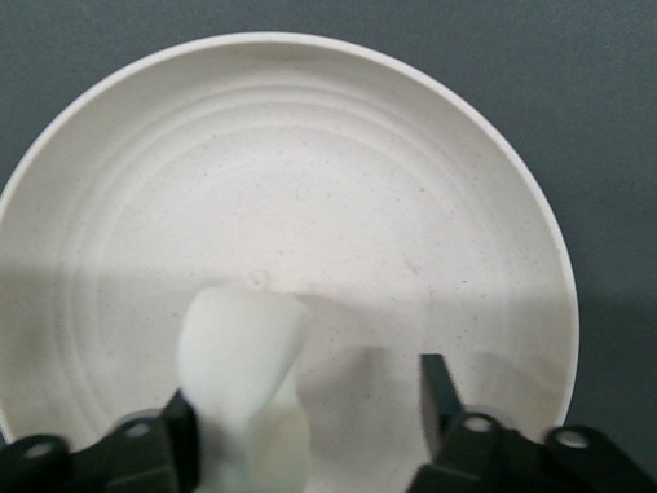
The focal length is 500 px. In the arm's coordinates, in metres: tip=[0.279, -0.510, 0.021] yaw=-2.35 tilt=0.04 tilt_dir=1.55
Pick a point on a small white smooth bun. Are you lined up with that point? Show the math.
Small white smooth bun: at (241, 391)
Going straight down, the gripper lands at: (329, 366)
Error right in the image ~ -0.017 m
Error up in the image ~ 0.020 m (as if seen from straight overhead; perspective puts the point's pixel below the landing spot)
Image right, in the arm's axes = (cos(yaw), sin(yaw)) = (cos(-2.35), sin(-2.35)) = (-0.703, -0.711)
Image up, in the arm's axes = (-sin(yaw), cos(yaw)) = (0.711, -0.703)
Move = error right * image right + error up * image up = -0.017 * (-0.703, -0.711) + 0.020 * (0.711, -0.703) = (0.026, -0.002) m
New position = tip + move = (0.279, -0.510) + (0.026, -0.002) = (0.305, -0.512) m
Distance to move = sqrt(0.026**2 + (-0.002)**2) = 0.026 m
Lined up (within 0.02 m)? 0.026 >= 0.02, so no
